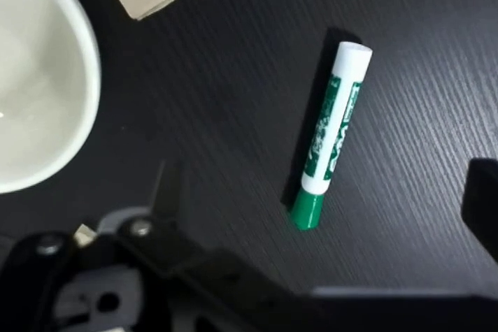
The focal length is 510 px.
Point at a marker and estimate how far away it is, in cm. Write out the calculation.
Pixel: (333, 128)
Edge pixels: (300, 230), (357, 42)
Apparent span = √((357 − 300)² + (230 − 42)²) = 196 px
Actual span ≈ 12.0 cm
Depth = focal length × actual span ÷ apparent span = 510 × 12.0 ÷ 196 = 31.2 cm
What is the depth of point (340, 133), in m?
0.293
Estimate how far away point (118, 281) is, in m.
0.112
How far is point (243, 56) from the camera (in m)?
0.291
